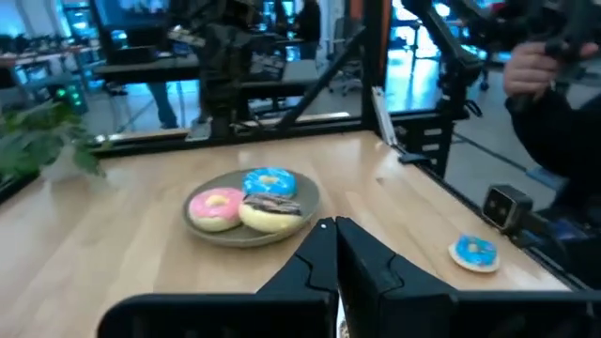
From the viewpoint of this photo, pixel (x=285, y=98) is 43.0 in away.
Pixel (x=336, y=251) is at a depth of 3.1 in.
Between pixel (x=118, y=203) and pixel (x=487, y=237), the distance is 21.5 in.
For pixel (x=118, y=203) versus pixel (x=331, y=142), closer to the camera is pixel (x=118, y=203).
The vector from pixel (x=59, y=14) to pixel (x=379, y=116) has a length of 194.8 in.
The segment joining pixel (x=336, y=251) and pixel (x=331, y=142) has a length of 25.1 in.
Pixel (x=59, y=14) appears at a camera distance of 152.3 in.
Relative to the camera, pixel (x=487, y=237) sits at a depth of 15.0 in.
